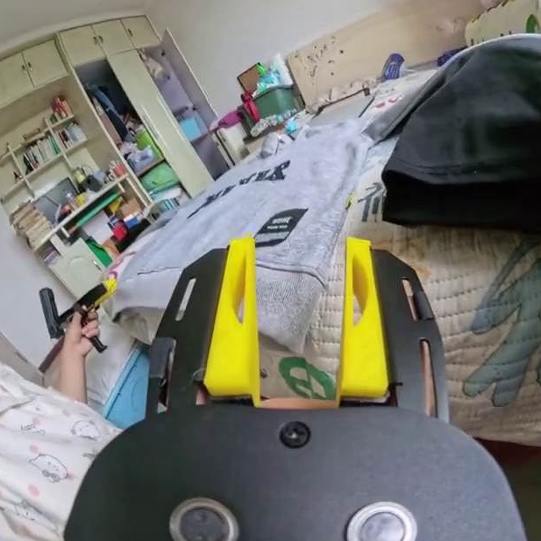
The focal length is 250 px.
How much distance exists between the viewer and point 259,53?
2571 mm

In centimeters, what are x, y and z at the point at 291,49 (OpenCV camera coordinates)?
(19.2, -279.2, 236.6)

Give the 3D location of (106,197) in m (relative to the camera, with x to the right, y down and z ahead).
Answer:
(-2.225, -0.907, 2.862)

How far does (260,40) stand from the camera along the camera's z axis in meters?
2.420

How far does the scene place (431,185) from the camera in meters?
0.200

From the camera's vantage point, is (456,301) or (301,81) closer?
(456,301)

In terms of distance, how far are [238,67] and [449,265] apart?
12.961 ft

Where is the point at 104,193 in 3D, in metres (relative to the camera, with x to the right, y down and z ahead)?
(-2.209, -0.945, 2.788)

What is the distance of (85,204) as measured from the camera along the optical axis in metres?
2.544

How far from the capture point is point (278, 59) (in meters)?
2.502

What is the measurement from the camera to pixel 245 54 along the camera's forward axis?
264.0 cm

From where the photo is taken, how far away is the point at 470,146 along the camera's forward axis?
17.3cm

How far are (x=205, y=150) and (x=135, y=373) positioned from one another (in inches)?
150.67

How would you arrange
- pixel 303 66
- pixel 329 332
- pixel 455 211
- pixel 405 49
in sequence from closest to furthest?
pixel 455 211, pixel 329 332, pixel 405 49, pixel 303 66

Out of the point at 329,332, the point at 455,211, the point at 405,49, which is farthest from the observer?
the point at 405,49

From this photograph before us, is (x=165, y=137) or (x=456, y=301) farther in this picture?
(x=165, y=137)

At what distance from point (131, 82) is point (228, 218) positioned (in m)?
3.837

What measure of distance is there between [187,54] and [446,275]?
15.034 ft

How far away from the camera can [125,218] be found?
9.815 feet

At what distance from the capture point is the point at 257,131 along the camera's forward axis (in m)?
2.786

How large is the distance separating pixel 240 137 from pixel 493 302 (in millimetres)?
3656

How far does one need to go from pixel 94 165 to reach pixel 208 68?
226.8 centimetres

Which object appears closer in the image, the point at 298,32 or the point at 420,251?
the point at 420,251
